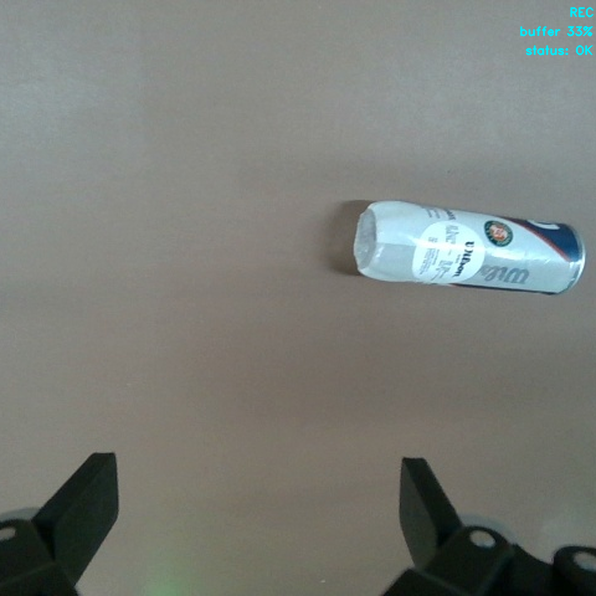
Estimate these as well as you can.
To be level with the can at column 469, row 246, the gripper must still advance twenty-eight centimetres.
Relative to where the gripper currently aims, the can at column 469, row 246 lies seventeen centimetres right and nine centimetres up.
